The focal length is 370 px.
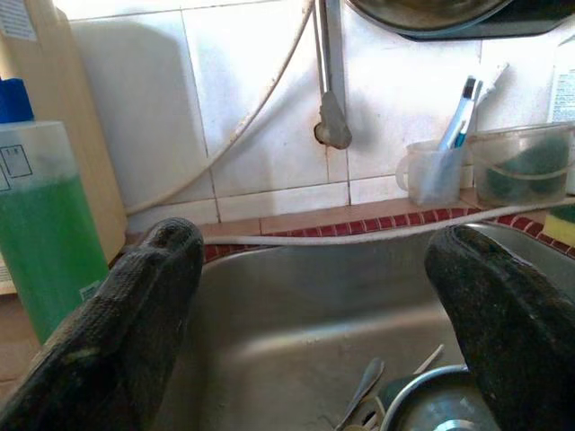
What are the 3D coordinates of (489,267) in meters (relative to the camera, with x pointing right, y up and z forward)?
(0.043, -0.012, 0.078)

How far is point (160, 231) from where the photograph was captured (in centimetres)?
9.0

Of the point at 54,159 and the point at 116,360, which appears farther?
the point at 54,159

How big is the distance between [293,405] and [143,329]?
15.28 inches

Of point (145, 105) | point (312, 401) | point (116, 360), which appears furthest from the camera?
point (145, 105)

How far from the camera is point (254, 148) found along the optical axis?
1.578ft

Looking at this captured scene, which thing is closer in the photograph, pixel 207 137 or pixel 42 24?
pixel 42 24

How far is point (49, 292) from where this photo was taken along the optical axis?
238 mm

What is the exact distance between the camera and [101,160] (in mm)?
401

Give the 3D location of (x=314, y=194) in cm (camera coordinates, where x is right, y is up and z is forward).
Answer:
(3.4, 2.6, 51.2)

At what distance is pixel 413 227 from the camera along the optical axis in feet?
1.449

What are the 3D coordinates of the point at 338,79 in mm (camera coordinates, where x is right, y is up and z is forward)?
(61, 171, 465)

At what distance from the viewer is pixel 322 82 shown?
438mm

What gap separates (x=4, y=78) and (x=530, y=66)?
0.589 m

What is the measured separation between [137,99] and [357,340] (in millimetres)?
411

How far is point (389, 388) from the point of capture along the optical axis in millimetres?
339

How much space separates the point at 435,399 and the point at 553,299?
26.9cm

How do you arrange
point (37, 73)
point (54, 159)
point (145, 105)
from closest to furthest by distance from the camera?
point (54, 159) < point (37, 73) < point (145, 105)

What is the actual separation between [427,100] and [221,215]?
0.321 m

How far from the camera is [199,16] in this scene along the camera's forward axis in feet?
1.405

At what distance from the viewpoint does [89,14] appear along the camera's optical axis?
1.362 ft

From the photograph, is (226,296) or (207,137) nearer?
(226,296)

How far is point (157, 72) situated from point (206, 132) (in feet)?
0.294
